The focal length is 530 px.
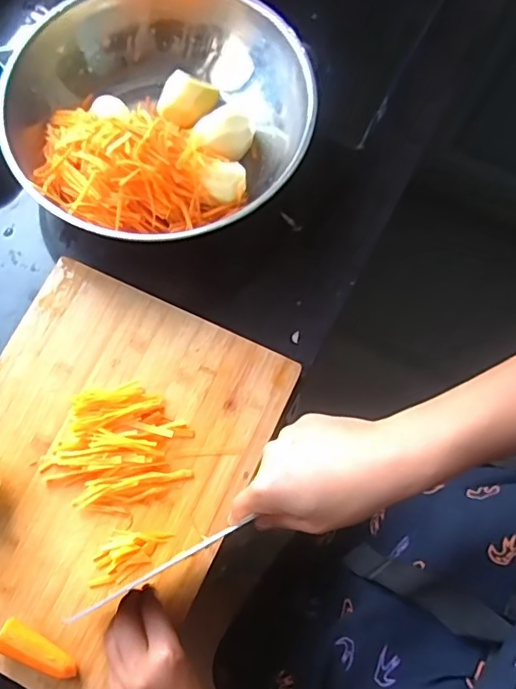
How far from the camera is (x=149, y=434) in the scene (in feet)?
1.544

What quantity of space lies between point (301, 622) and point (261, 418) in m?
0.252

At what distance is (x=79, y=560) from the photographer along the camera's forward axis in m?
0.425

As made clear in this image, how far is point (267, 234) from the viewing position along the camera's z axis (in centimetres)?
60.5

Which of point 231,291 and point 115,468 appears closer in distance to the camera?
point 115,468

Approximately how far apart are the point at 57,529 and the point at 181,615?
0.135m

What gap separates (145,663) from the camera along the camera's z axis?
338 millimetres

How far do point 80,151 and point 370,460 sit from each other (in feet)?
1.377

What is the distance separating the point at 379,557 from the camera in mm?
512

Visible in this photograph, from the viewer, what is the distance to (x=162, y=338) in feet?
1.718

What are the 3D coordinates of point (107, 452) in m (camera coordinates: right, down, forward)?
(-0.138, 0.101, 0.454)

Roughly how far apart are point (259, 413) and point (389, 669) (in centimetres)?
23.9

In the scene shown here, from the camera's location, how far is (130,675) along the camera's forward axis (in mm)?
334

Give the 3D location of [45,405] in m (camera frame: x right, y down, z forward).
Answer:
(-0.206, 0.062, 0.482)

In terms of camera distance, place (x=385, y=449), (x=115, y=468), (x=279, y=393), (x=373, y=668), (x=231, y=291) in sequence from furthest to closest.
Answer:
(x=231, y=291) > (x=279, y=393) > (x=115, y=468) > (x=373, y=668) > (x=385, y=449)

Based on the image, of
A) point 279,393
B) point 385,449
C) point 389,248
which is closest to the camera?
point 385,449

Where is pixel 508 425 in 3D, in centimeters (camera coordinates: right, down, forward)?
(14.2, 5.2, 32.9)

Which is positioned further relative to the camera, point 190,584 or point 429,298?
point 429,298

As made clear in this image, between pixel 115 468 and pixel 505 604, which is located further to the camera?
pixel 115 468

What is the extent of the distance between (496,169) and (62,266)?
1.140 metres

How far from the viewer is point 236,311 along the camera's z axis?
1.968 feet

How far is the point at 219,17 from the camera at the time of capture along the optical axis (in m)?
0.651

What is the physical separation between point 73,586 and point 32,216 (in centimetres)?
39.5
